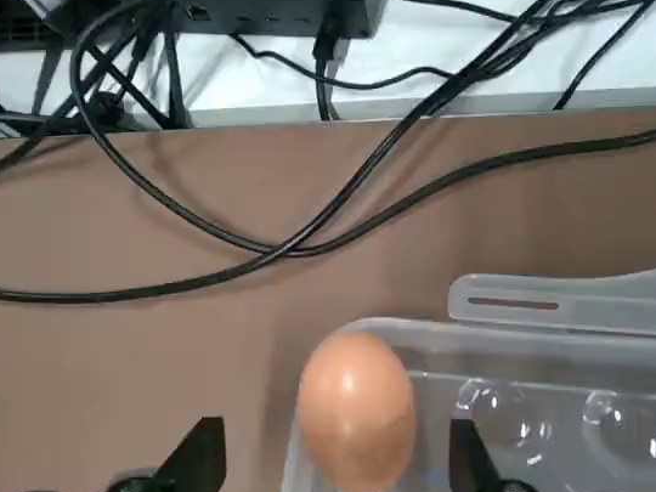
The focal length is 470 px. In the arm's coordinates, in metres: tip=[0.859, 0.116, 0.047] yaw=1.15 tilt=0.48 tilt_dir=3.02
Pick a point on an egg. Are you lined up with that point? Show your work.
Egg: pixel (355, 397)
Spot straight below the gripper: (341, 433)
Error right in the picture ~ 0.005 m
Error up in the picture ~ 0.011 m
Picture right, in the arm's axes = (cos(yaw), sin(yaw)) = (cos(1.15), sin(1.15)) = (0.408, 0.913)
Picture up, in the arm's axes = (-sin(yaw), cos(yaw)) = (-0.913, 0.408)
Move = error right * picture right + error up * picture up = 0.005 * (0.408, 0.913) + 0.011 * (-0.913, 0.408) = (-0.008, 0.009) m
Target = tip + move = (0.859, 0.116) + (-0.008, 0.009) = (0.851, 0.125) m
Distance to move = sqrt((-0.008)**2 + 0.009**2) = 0.012 m
Lined up (within 0.02 m)? 0.012 < 0.02, so yes
